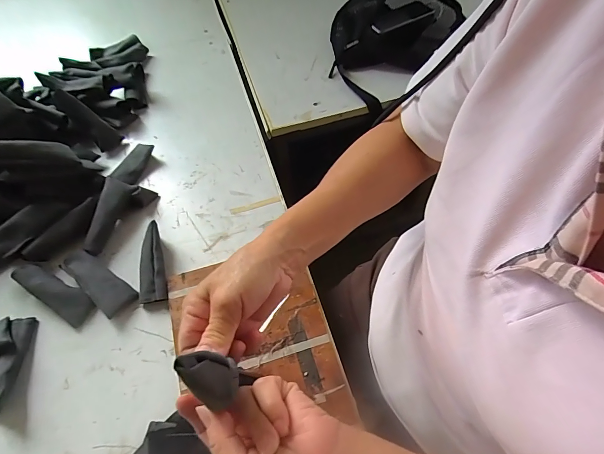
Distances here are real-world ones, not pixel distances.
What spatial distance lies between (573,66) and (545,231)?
8.6 centimetres

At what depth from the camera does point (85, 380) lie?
1.295 ft

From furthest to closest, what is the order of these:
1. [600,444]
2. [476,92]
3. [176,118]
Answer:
[176,118] → [476,92] → [600,444]

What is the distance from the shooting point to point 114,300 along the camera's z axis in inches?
16.79

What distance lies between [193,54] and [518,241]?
0.679 metres

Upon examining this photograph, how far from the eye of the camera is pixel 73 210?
1.518 ft

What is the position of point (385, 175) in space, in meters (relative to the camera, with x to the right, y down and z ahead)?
(0.083, -0.051, 0.333)

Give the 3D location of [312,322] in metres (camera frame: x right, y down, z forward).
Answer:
(0.013, 0.116, 0.409)

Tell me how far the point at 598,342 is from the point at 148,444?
37.6 cm

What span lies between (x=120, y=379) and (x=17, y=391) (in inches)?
4.54

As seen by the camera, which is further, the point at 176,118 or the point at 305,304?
the point at 176,118

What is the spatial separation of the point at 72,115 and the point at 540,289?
0.648 m

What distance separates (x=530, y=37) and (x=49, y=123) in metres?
0.602

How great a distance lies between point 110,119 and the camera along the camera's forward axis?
1.872ft

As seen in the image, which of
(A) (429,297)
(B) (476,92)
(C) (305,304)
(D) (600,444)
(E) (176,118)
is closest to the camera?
(D) (600,444)

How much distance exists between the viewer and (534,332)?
189 millimetres

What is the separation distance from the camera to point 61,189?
47.0cm

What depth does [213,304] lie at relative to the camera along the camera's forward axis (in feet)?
0.822

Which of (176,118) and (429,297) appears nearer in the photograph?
(429,297)

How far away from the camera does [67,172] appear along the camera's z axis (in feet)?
1.540

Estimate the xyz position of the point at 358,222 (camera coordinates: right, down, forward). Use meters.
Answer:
(0.058, -0.004, 0.341)

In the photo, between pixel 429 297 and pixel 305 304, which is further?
pixel 305 304

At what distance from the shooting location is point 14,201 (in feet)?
1.466
